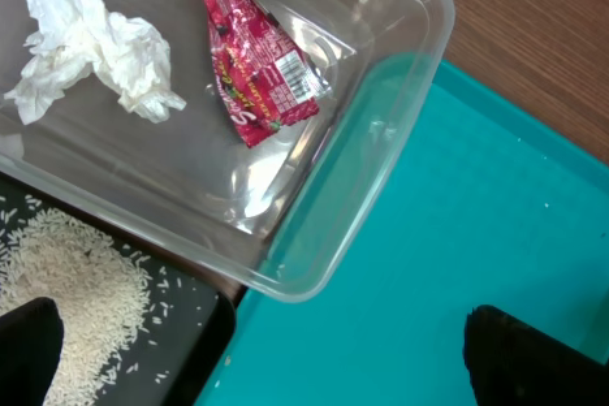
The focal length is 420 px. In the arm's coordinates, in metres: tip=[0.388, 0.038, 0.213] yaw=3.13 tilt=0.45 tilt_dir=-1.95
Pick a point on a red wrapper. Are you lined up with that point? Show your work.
Red wrapper: at (268, 85)
Spot straight below the gripper: (212, 207)
Gap right in the picture ≈ 0.036 m
Gap up in the picture ≈ 0.085 m
Picture right, in the arm's axes = (cos(yaw), sin(yaw)) = (cos(3.13), sin(3.13)) = (-1.000, 0.012)
Picture up, in the arm's axes = (-sin(yaw), cos(yaw)) = (-0.012, -1.000)
Move = gap right × picture right + gap up × picture up = 0.036 × (-1.000, 0.012) + 0.085 × (-0.012, -1.000) = (-0.037, -0.085) m
New position = tip + move = (0.388, 0.038) + (-0.037, -0.085) = (0.351, -0.047) m
Distance to move = √((-0.037)² + (-0.085)²) = 0.093 m
Lined up (within 0.02 m)? 0.093 ≥ 0.02, so no
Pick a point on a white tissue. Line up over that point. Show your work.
White tissue: at (86, 40)
Spot straight below the gripper: (212, 207)
Gap right in the picture ≈ -0.075 m
Gap up in the picture ≈ 0.103 m
Picture right, in the arm's axes = (cos(yaw), sin(yaw)) = (cos(3.13), sin(3.13)) = (-1.000, 0.012)
Picture up, in the arm's axes = (-sin(yaw), cos(yaw)) = (-0.012, -1.000)
Move = gap right × picture right + gap up × picture up = -0.075 × (-1.000, 0.012) + 0.103 × (-0.012, -1.000) = (0.074, -0.104) m
New position = tip + move = (0.388, 0.038) + (0.074, -0.104) = (0.462, -0.066) m
Distance to move = √(0.074² + (-0.104)²) = 0.128 m
Lined up before the move (within 0.02 m)? 0.128 ≥ 0.02, so no
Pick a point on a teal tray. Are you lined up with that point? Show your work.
Teal tray: at (508, 225)
Spot straight below the gripper: (212, 207)
Gap right in the picture ≈ 0.245 m
Gap up in the picture ≈ -0.018 m
Picture right, in the arm's axes = (cos(yaw), sin(yaw)) = (cos(3.13), sin(3.13)) = (-1.000, 0.012)
Picture up, in the arm's axes = (-sin(yaw), cos(yaw)) = (-0.012, -1.000)
Move = gap right × picture right + gap up × picture up = 0.245 × (-1.000, 0.012) + (-0.018) × (-0.012, -1.000) = (-0.245, 0.021) m
New position = tip + move = (0.388, 0.038) + (-0.245, 0.021) = (0.143, 0.059) m
Distance to move = √((-0.245)² + 0.021²) = 0.246 m
Lined up (within 0.02 m)? 0.246 ≥ 0.02, so no
